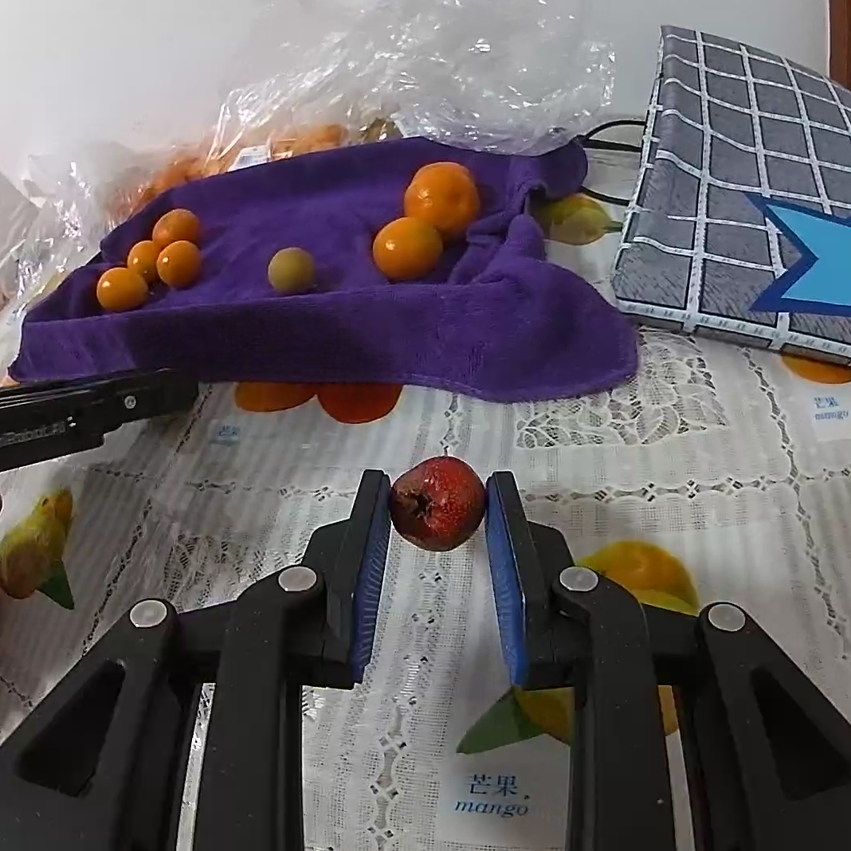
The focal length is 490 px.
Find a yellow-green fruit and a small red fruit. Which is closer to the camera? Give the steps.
Yellow-green fruit: at (292, 273), depth ~ 24.8 cm
Small red fruit: at (438, 500), depth ~ 11.0 cm
Comparison: 11.0 < 24.8
Closer: small red fruit
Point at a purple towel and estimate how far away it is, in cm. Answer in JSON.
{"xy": [500, 323], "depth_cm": 17.4}
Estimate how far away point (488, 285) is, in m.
0.176
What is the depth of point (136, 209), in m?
0.439
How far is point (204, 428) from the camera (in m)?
0.204
